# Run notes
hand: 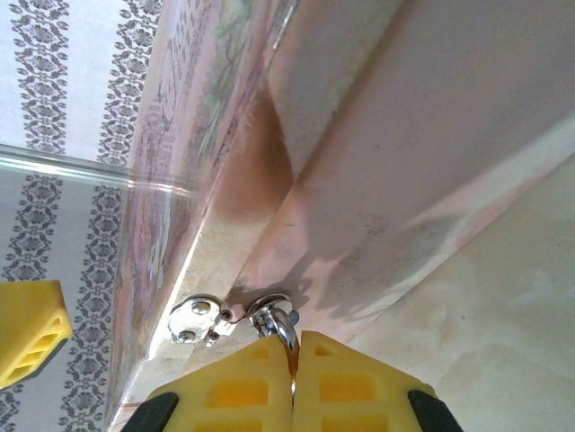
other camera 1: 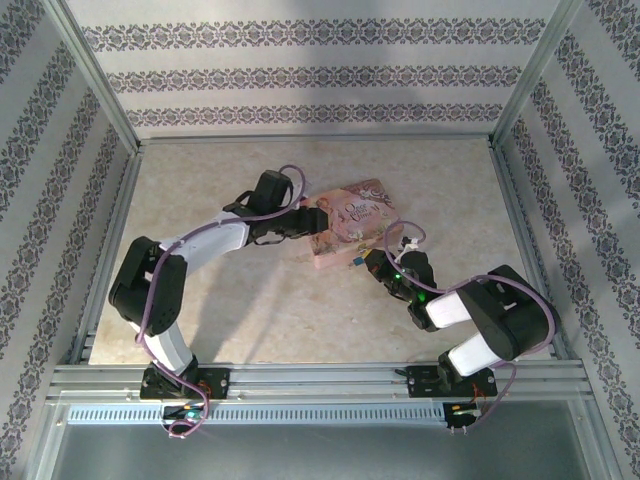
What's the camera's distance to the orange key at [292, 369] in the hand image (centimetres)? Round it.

About 8 cm.

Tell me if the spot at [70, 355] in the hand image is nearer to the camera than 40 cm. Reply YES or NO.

NO.

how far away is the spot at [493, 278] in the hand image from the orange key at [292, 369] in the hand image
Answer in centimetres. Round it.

About 7 cm.

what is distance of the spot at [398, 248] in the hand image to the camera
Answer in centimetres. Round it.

About 10 cm.

